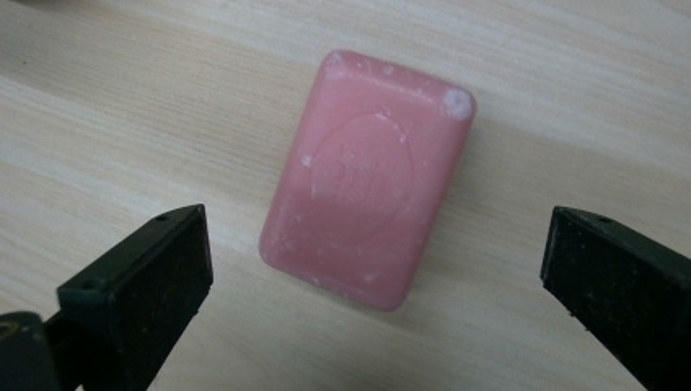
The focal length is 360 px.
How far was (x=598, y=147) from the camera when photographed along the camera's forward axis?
0.423ft

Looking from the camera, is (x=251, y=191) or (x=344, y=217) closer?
(x=344, y=217)

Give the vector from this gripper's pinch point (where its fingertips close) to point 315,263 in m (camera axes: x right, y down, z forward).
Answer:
(-0.018, 0.015, 0.002)

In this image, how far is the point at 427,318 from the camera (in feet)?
0.455

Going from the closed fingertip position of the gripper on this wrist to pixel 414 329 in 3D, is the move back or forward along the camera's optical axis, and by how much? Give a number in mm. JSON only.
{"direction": "forward", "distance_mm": 27}

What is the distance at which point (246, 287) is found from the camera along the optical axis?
14.9 centimetres

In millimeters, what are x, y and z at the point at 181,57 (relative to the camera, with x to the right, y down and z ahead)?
(-70, -59, 150)

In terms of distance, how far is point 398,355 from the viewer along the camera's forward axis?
141mm

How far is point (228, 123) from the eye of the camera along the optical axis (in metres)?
0.148

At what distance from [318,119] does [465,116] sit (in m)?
0.045

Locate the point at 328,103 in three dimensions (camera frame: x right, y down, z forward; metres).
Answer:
(-0.005, -0.029, 0.113)

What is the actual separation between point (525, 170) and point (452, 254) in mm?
42

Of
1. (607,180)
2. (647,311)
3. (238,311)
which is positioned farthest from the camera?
(238,311)

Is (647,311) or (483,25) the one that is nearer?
(647,311)

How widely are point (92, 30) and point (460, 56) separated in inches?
6.25

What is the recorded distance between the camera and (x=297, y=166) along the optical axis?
0.115 metres

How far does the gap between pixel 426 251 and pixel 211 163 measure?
9.6cm

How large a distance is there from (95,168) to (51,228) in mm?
36

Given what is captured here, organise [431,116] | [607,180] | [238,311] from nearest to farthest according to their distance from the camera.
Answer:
1. [431,116]
2. [607,180]
3. [238,311]

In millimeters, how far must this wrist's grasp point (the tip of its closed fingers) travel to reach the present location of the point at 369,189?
8

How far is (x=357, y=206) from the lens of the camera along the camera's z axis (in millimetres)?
112

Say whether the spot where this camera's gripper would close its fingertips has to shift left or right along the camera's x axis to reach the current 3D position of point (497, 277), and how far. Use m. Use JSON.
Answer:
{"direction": "right", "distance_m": 0.050}

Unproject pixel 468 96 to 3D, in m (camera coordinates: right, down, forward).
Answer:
(0.038, -0.030, 0.108)

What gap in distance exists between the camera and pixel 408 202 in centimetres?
11.0

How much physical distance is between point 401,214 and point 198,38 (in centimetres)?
11.5

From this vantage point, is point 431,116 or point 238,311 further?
point 238,311

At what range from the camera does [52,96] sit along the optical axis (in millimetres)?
159
